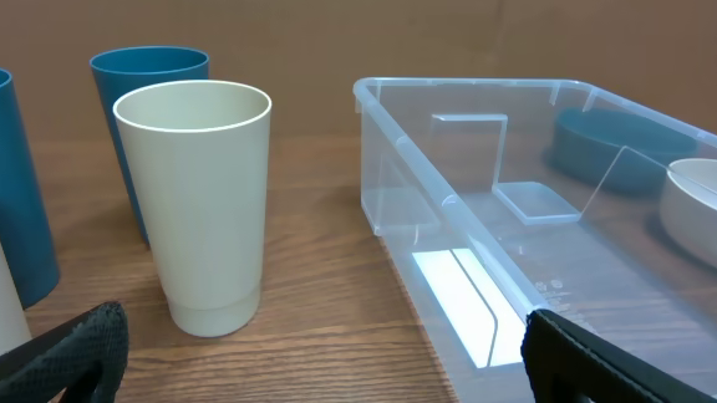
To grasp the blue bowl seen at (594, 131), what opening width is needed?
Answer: 7.8 cm
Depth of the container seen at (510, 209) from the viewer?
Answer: 46.1 cm
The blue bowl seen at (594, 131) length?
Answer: 12.3 cm
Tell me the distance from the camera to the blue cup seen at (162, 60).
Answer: 34.8 cm
